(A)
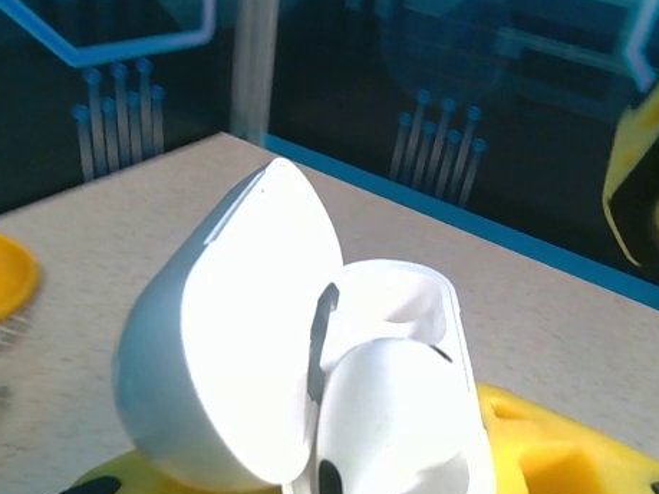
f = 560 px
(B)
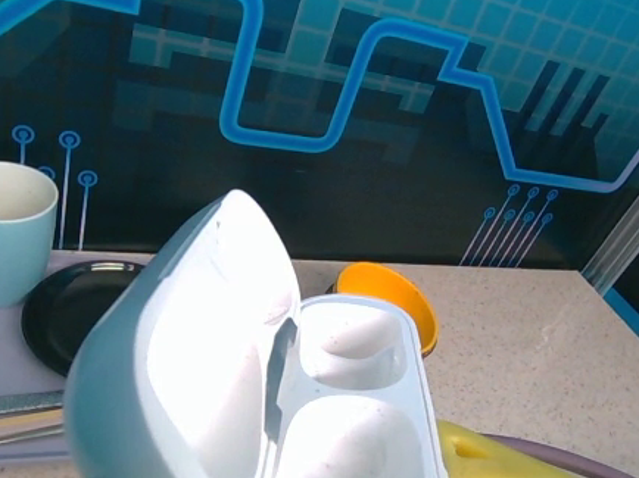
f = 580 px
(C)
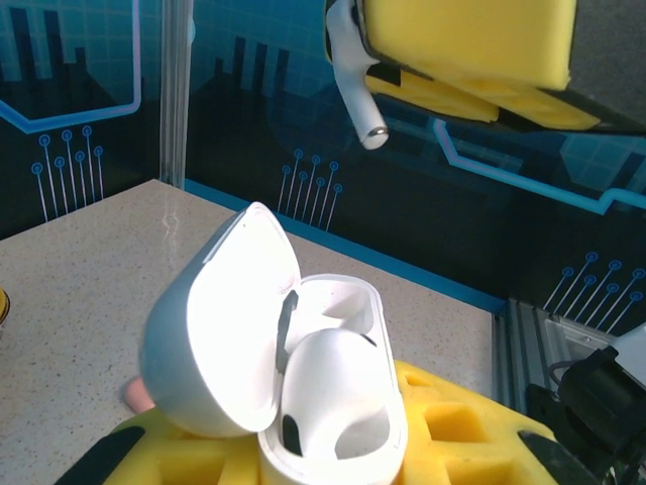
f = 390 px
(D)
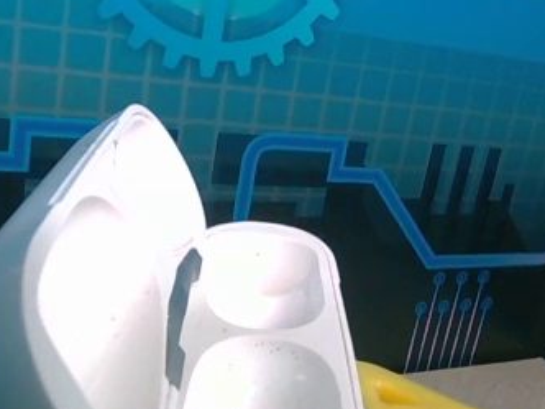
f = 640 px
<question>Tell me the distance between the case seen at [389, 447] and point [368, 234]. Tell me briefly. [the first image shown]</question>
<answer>61.5cm or so.</answer>
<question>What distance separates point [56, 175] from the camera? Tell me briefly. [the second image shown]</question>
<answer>Somewhere near 53.4cm.</answer>
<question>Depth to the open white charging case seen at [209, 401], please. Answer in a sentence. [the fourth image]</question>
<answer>The open white charging case seen at [209, 401] sits about 6.8cm away.</answer>
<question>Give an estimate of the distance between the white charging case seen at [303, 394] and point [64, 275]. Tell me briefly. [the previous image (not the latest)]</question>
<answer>roughly 58.6cm</answer>
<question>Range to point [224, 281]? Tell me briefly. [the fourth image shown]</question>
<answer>About 9.1cm from the camera.</answer>
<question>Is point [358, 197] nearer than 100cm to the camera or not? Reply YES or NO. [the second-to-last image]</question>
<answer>YES</answer>
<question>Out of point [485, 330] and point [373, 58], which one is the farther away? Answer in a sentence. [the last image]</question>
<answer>That's point [485, 330].</answer>
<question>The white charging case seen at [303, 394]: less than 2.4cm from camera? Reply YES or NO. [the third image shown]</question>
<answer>NO</answer>
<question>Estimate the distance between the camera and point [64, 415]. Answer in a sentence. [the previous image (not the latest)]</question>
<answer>It's roughly 37.0cm from the lens.</answer>
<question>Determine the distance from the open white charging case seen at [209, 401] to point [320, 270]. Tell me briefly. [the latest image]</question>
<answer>Straight line: 2.9cm.</answer>
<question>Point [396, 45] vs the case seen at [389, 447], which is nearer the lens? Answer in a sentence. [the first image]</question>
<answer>That would be the case seen at [389, 447].</answer>
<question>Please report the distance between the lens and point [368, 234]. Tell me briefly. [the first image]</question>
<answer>Estimated at 66.7cm.</answer>
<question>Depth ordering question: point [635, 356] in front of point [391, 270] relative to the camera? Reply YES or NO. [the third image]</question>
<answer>YES</answer>
